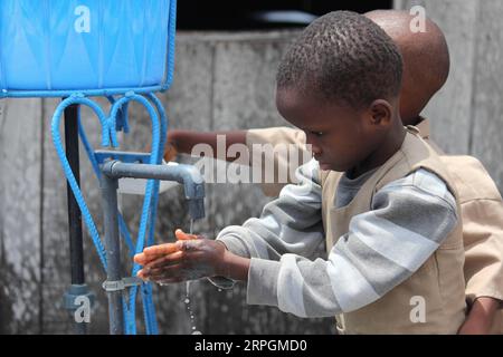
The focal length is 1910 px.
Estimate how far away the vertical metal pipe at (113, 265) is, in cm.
277.6
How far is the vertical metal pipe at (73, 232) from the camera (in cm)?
285.9
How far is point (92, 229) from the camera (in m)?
2.841
